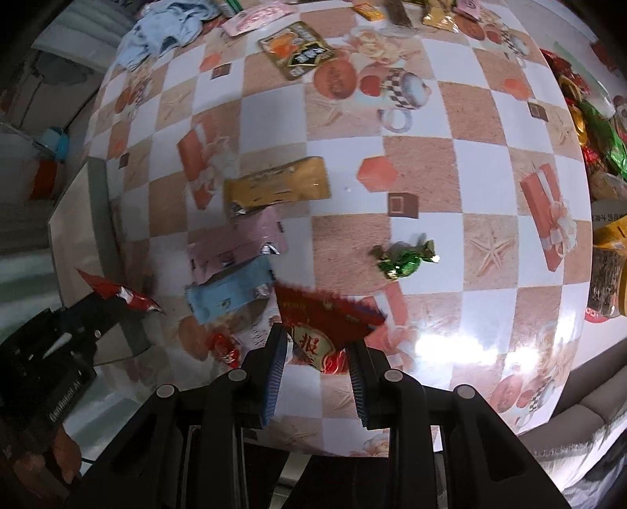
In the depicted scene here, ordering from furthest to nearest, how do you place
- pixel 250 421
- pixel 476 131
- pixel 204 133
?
pixel 204 133 → pixel 476 131 → pixel 250 421

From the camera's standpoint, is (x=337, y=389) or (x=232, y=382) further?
(x=337, y=389)

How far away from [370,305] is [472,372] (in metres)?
0.138

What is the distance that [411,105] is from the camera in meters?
0.169

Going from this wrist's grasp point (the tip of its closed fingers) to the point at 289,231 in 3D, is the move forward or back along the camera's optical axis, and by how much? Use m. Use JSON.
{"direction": "forward", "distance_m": 0.077}

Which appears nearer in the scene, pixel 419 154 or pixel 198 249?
pixel 419 154

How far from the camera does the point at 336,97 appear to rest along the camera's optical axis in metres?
0.181

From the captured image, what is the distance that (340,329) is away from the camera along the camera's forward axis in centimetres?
10.7

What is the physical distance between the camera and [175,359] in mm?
256

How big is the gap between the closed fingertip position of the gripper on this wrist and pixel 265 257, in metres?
0.105

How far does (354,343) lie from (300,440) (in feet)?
0.753

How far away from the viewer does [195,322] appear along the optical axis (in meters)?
0.240

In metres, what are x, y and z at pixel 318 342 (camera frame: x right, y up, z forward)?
(0.002, -0.036, 0.111)

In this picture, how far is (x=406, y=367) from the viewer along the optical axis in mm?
204

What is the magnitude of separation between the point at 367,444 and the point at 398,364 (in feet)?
0.403

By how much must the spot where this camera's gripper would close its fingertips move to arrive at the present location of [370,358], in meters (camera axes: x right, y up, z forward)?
(0.021, 0.000, -0.041)

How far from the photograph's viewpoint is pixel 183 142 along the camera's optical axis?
21.4cm

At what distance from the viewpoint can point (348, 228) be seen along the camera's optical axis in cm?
19.7

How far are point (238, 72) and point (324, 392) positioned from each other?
357mm

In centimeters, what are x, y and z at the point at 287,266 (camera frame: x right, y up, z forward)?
(-2.4, 0.1, 21.1)

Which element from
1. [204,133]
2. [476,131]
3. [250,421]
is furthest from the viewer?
[204,133]

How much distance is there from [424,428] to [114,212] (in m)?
0.385

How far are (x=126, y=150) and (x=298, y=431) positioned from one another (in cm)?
43.5

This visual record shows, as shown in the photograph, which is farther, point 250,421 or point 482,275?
point 482,275

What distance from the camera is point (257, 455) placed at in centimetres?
26.0

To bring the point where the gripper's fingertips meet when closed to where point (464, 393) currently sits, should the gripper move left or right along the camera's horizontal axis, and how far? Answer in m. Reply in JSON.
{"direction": "right", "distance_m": 0.048}

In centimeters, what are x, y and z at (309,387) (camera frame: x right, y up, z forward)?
(-0.5, -12.3, 22.5)
